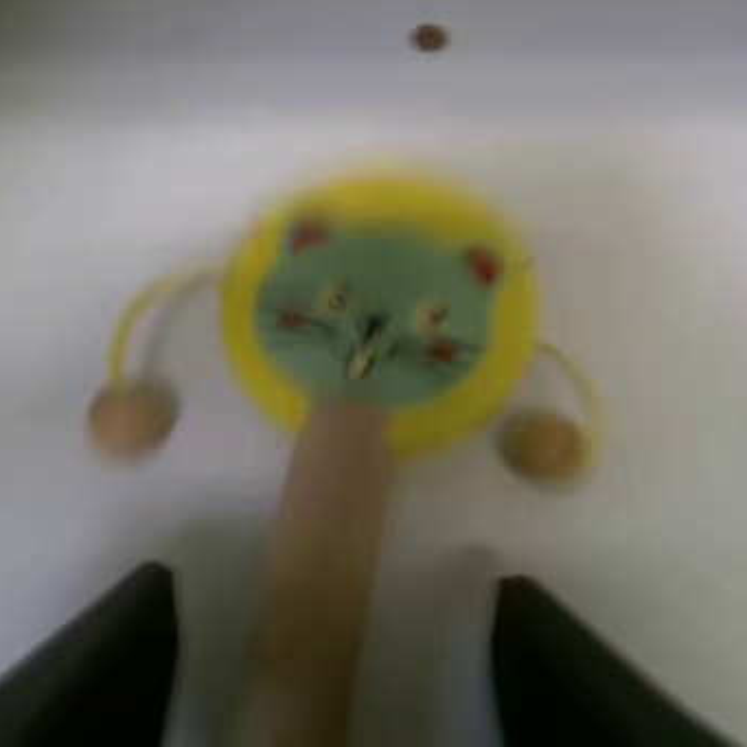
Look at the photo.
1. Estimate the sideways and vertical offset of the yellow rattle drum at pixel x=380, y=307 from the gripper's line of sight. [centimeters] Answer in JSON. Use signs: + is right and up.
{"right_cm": 0.5, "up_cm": 2.2}
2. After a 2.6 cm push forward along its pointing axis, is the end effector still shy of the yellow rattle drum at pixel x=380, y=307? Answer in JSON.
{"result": true}
